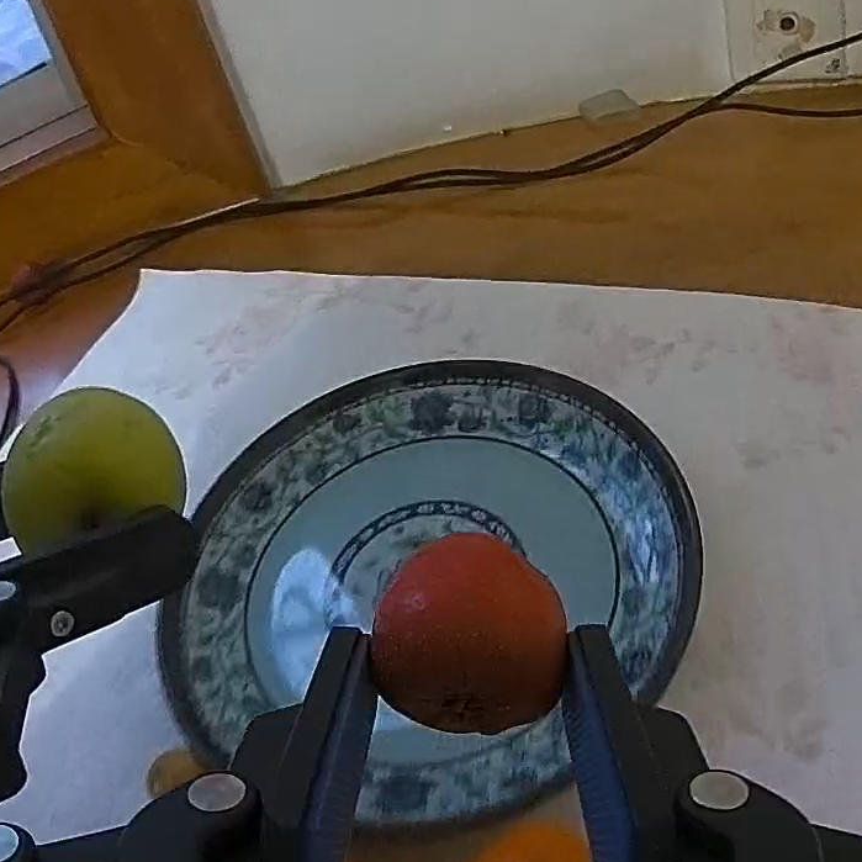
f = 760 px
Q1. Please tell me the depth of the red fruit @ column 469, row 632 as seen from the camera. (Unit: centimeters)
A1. That's 10.9 centimeters.

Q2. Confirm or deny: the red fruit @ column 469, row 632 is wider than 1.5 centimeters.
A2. yep

